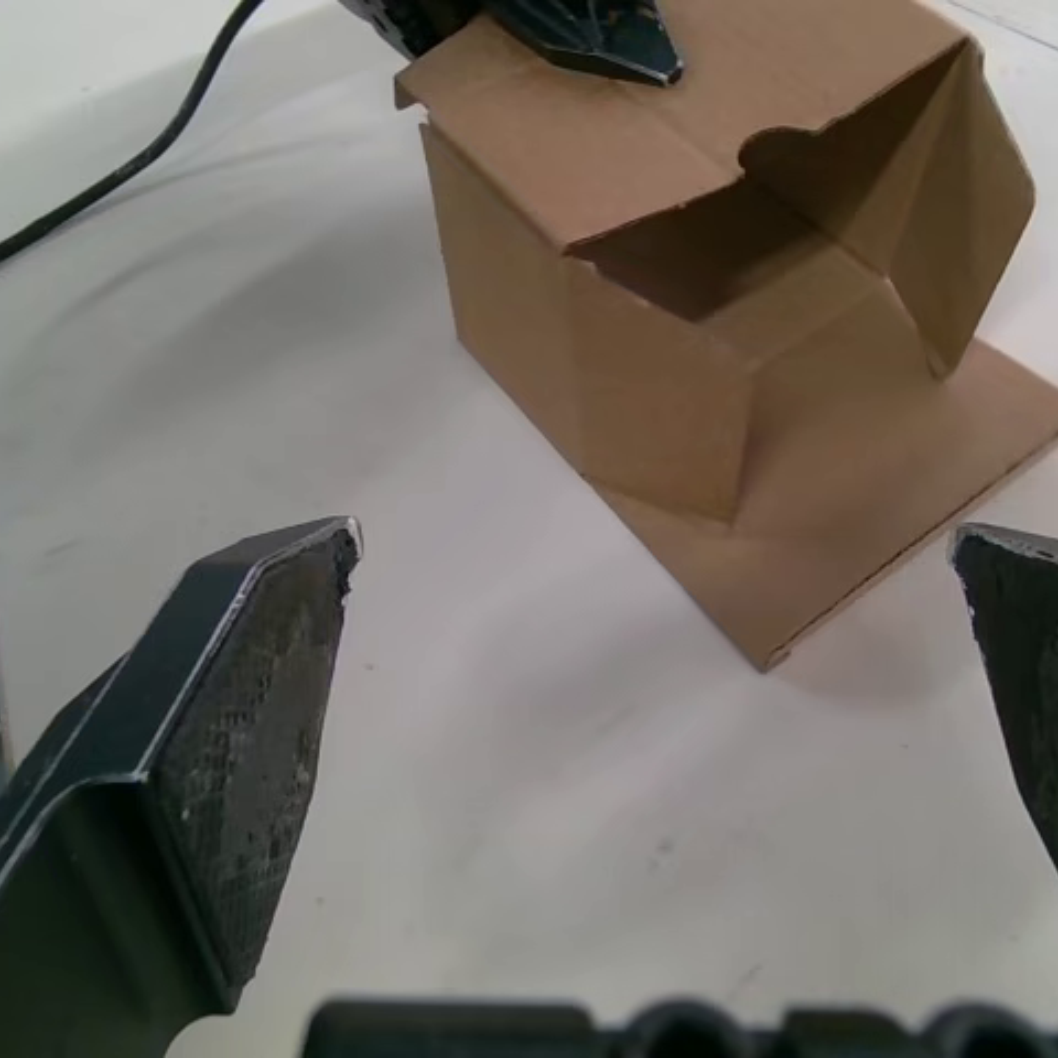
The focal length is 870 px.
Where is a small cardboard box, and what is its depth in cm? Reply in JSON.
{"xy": [757, 340], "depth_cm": 22.9}
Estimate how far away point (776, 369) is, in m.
0.22
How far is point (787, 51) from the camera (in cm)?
17.7
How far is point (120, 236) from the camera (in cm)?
30.0
